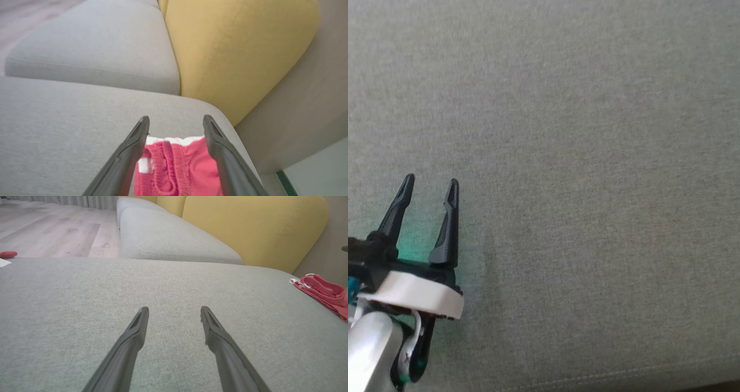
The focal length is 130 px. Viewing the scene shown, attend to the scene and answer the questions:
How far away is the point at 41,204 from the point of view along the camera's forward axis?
221.2cm

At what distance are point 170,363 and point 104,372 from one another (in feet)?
0.272

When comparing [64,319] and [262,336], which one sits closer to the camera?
[64,319]

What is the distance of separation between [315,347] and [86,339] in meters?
0.309

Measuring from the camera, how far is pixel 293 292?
32.9 cm

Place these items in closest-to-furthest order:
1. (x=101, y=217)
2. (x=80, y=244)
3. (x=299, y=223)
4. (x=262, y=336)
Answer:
(x=262, y=336) → (x=299, y=223) → (x=80, y=244) → (x=101, y=217)

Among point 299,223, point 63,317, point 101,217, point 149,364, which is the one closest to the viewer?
point 149,364

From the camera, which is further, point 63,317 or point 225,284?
point 225,284

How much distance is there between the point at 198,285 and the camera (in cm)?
25.2

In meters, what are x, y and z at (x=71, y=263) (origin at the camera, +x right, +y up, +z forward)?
(-0.198, 0.071, 0.251)

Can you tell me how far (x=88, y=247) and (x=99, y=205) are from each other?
234.9 cm

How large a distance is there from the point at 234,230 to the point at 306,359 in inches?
30.89

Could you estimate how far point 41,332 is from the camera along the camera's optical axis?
12.7cm

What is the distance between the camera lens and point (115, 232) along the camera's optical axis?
1608mm

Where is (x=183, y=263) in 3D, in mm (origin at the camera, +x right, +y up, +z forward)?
(25, 96, 350)

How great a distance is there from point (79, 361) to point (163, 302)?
0.118 metres

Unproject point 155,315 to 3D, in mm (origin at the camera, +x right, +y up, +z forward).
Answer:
(-24, -20, 173)

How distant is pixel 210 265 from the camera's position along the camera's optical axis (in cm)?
37.6

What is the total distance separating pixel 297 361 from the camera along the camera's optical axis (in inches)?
6.46

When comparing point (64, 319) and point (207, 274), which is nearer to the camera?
point (64, 319)

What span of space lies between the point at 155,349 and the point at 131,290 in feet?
0.338

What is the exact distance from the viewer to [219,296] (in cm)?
23.5

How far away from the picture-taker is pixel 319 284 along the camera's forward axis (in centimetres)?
33.5
